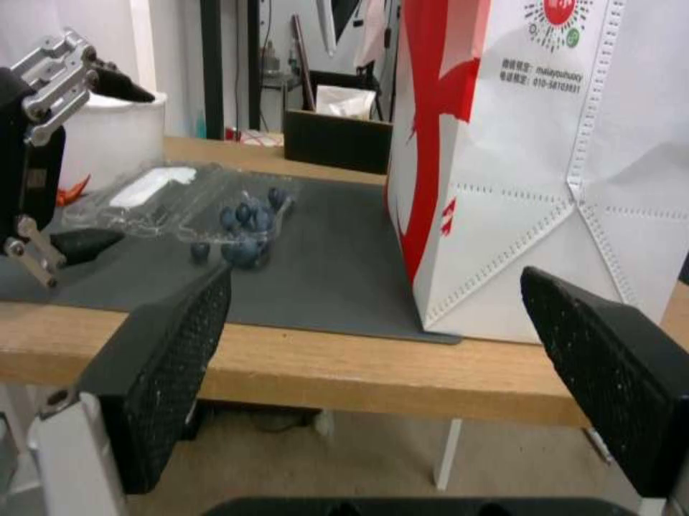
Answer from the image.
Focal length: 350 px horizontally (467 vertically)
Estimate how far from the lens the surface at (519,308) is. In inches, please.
Close to 10.0 in.

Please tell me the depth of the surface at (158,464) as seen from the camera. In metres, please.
About 0.077 m.

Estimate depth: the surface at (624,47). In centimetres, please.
Around 20.4 cm.

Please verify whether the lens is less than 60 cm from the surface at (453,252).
yes

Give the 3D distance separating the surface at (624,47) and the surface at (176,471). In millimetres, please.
roughly 1217 mm

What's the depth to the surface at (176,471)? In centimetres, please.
It's 104.5 cm away.

